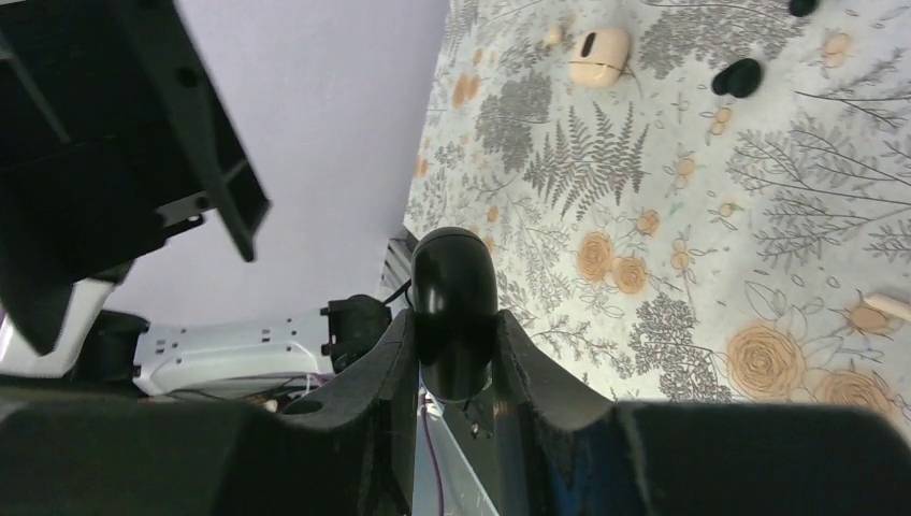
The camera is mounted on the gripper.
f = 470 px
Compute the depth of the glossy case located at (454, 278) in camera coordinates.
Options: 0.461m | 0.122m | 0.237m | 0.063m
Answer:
0.122m
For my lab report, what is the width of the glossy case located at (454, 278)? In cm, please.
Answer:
2.3cm
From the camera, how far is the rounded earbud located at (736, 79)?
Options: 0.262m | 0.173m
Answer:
0.262m
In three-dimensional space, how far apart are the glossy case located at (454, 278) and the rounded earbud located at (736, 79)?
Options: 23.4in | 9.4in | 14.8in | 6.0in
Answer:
9.4in
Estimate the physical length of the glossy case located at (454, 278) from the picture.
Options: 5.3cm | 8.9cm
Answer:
5.3cm
